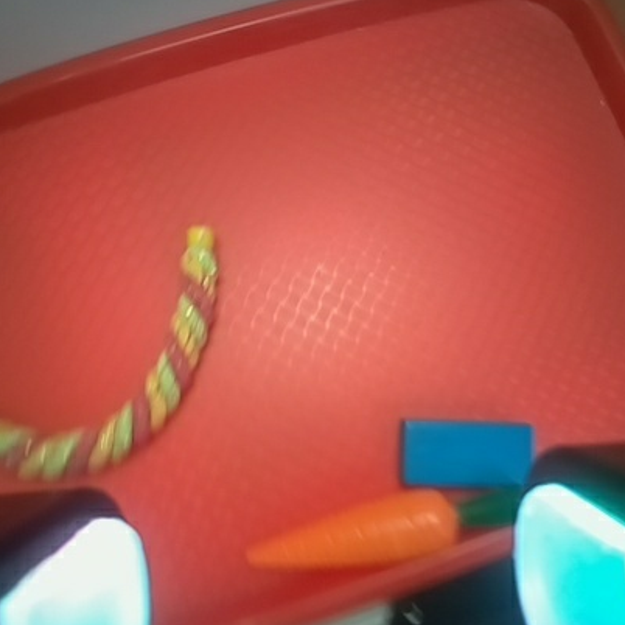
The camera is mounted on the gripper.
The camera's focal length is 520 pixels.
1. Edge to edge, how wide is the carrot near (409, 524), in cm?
2.4
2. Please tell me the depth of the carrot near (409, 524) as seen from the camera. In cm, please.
22.4
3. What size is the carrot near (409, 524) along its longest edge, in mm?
94
